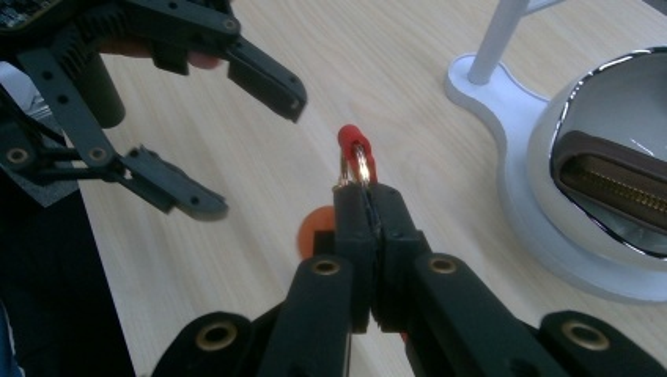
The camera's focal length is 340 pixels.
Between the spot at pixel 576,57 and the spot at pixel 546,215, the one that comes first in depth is the spot at pixel 546,215.
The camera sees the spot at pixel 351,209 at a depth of 0.091 m.
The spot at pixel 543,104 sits 0.300 m from the camera.
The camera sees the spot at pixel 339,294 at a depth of 0.063 m.
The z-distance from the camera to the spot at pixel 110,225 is 0.275 m.
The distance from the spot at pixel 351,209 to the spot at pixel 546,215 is 0.228 m.
